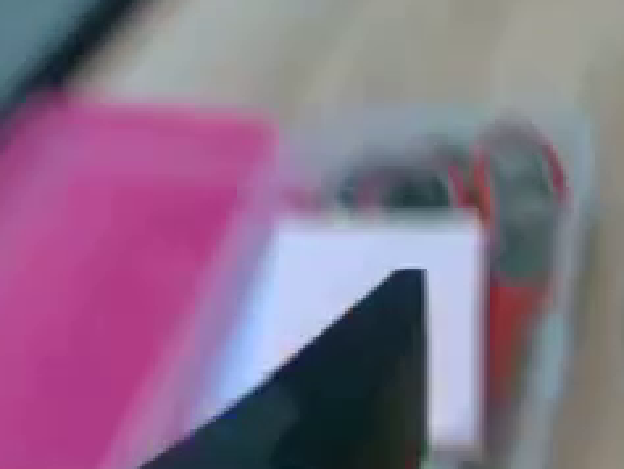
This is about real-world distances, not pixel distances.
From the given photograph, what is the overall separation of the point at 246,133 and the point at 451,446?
0.572 feet

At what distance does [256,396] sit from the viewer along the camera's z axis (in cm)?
7.5

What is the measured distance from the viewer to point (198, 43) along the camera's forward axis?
1.635ft

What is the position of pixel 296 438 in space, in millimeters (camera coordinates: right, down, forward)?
(-1, 15, 67)

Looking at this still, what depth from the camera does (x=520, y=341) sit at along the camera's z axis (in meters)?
0.28

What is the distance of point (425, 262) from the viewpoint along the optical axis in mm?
276

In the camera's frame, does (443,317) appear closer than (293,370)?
No

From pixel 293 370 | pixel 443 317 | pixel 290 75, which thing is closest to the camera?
pixel 293 370

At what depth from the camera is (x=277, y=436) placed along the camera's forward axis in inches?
2.67

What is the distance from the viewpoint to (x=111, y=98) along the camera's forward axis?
492 mm

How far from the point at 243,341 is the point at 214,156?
12.8 centimetres

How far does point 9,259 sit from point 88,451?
11.6cm

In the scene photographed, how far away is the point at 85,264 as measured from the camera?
39.0 centimetres

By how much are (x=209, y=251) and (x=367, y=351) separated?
0.29 m

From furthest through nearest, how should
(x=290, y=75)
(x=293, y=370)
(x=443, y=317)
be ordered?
(x=290, y=75) → (x=443, y=317) → (x=293, y=370)

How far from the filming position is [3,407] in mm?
356

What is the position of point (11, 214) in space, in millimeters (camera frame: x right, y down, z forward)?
(-134, -10, 417)

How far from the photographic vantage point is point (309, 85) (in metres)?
0.43

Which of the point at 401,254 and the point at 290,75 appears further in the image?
the point at 290,75

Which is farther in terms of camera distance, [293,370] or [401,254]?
[401,254]

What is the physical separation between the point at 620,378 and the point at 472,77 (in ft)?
0.57

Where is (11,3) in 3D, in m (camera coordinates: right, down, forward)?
(-0.849, -0.668, 2.571)

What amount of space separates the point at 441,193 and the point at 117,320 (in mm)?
145
